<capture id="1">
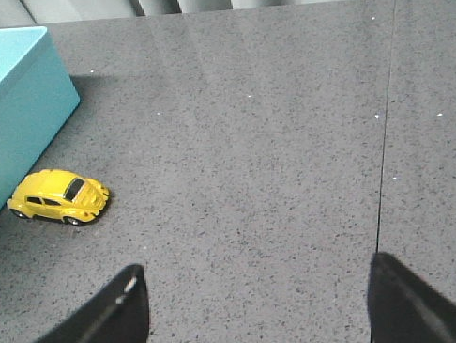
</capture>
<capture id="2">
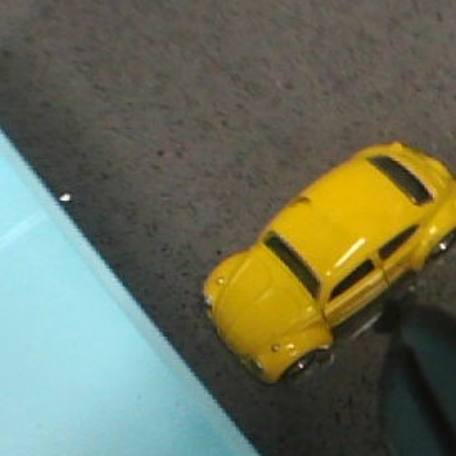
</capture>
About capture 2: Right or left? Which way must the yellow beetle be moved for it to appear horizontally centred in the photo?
left
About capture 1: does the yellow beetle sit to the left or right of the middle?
left
